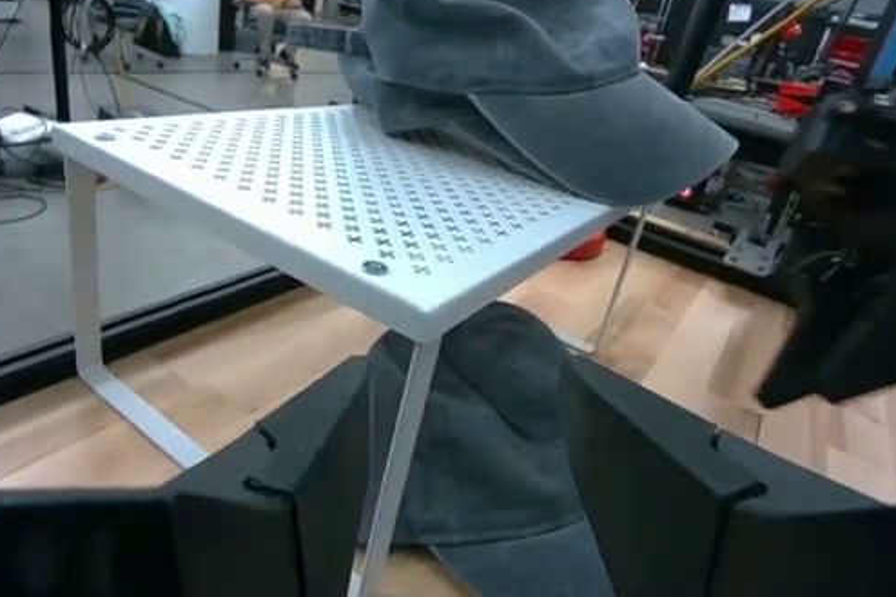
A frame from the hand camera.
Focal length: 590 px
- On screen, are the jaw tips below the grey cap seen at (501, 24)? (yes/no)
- yes
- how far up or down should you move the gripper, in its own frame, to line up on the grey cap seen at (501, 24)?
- 7.3 cm up
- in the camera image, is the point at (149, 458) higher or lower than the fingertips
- lower
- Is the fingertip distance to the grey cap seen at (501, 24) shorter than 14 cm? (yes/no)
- no
